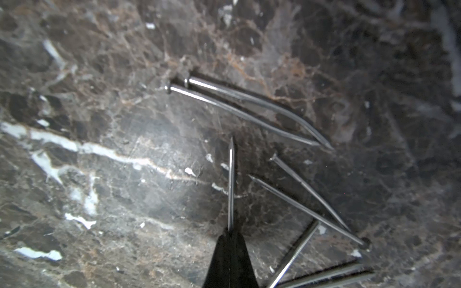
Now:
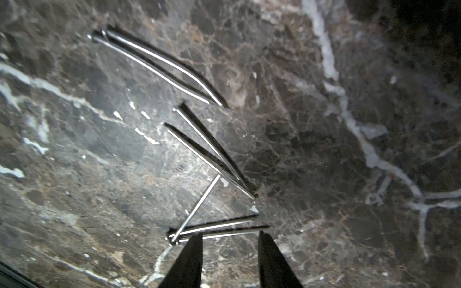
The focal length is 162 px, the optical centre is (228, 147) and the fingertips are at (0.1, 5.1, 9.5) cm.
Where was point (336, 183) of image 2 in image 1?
[458, 210]
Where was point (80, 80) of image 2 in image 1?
[143, 137]
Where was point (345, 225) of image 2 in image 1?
out of view
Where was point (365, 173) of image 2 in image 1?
out of view
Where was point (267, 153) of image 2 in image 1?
[376, 188]
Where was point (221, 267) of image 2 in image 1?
out of view
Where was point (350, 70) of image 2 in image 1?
out of view
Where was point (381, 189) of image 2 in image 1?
out of view
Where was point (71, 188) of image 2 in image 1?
[124, 263]
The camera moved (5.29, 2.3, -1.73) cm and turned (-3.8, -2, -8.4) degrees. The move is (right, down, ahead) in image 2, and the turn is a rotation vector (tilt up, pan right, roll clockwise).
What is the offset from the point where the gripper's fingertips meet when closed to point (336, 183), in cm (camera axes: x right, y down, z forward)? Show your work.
Match in image 1: (458, 210)
Lens distortion: small
With the camera's turn undone = (458, 210) rotated by (3.8, 2, 8.4) degrees = (457, 234)
Disparity in x = 457 - 336 = 121 px
Pixels from centre = 457 - 228 = 229 px
Depth = (focal length * move right - pixels from centre * move ahead) / disparity = (162 * 5.29 - 229 * (-1.73)) / 121 = (856.98 - (-396.17)) / 121 = 1253.15 / 121 = 10.4 cm
Right of the camera ~ 7.0 cm
Down from the camera ~ 2.1 cm
Offset = (right, down, depth) - fingertips = (7.0, 2.1, 10.4) - (0.1, 5.1, 9.5) = (6.9, -3.0, 0.9) cm
If I closed now, would that point be between the fingertips? no
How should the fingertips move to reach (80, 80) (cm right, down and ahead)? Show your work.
Match in image 1: (143, 137)
Lens distortion: small
With the camera's turn undone = (143, 137) rotated by (3.8, 2, 8.4) degrees = (152, 115)
Disparity in x = 152 - 80 = 72 px
Pixels from centre = 152 - 228 = -76 px
Depth = (focal length * move right - pixels from centre * move ahead) / disparity = (162 * 5.29 - (-76) * (-1.73)) / 72 = (856.98 - 131.48) / 72 = 725.5 / 72 = 10.1 cm
Right of the camera ~ -9.3 cm
Down from the camera ~ -4.0 cm
Offset = (right, down, depth) - fingertips = (-9.3, -4.0, 10.1) - (0.1, 5.1, 9.5) = (-9.4, -9.1, 0.6) cm
If I closed now, would that point be between the fingertips? no
